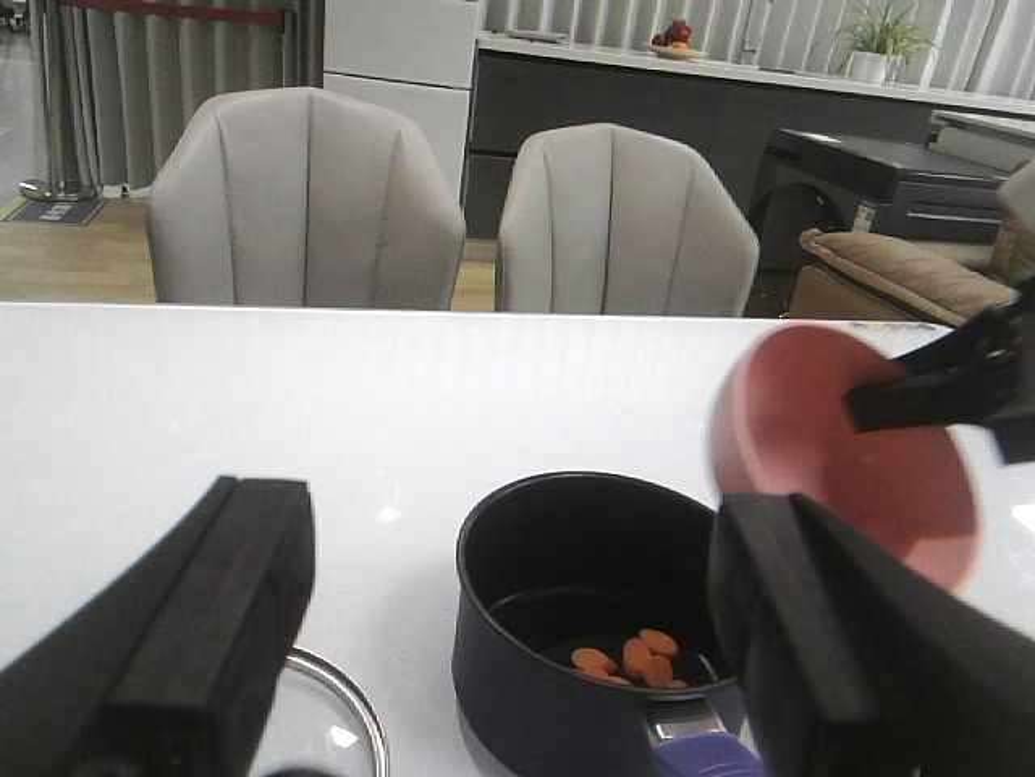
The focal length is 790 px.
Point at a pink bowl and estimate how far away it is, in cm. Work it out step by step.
Position in the image: (785, 437)
Endpoints: (724, 386), (970, 492)
Apparent size = √((970 − 724)² + (492 − 386)²) = 268 px
Real size ≈ 12.4 cm
Depth = focal length × real size ÷ apparent size = 790 × 12.4 ÷ 268 = 36.6 cm
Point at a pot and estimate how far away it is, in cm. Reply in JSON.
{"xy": [573, 559], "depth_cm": 50.4}
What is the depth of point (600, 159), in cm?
140.9
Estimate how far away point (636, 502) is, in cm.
47.6
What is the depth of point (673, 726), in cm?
33.4
